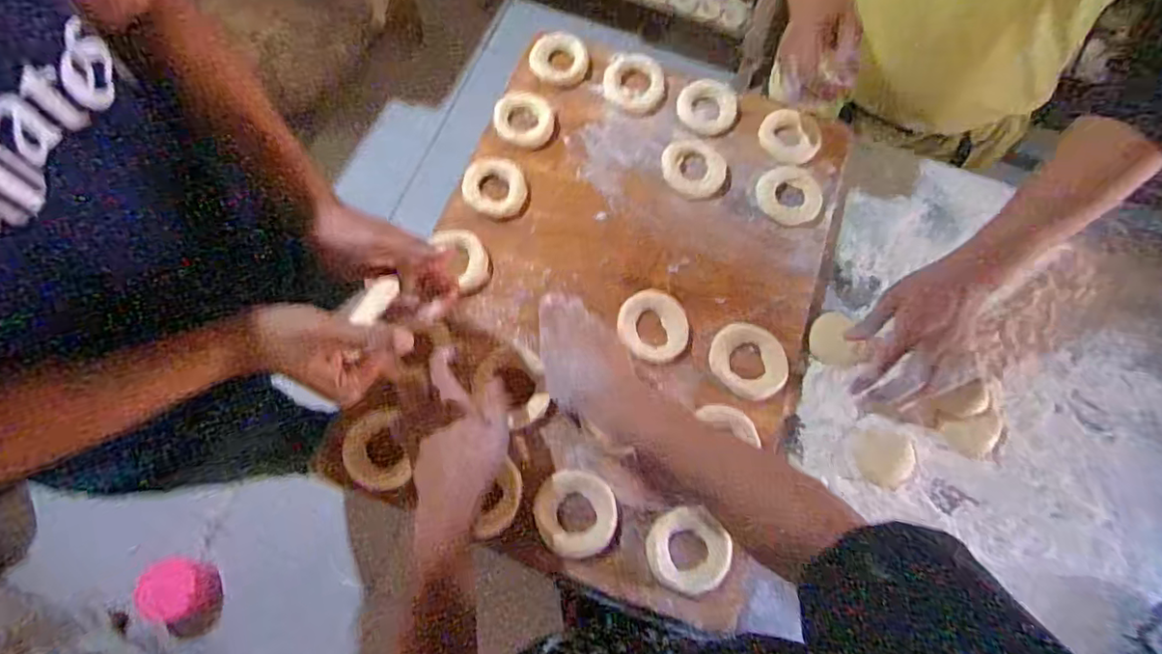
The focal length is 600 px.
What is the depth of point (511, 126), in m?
0.724
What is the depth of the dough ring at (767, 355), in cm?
64.8
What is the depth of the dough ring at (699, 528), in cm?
57.0
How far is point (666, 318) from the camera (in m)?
0.649
